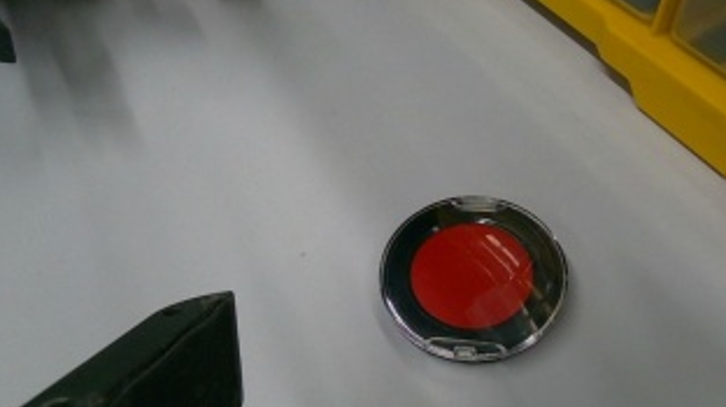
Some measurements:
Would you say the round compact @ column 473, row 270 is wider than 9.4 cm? No
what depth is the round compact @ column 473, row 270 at About 17.1 cm
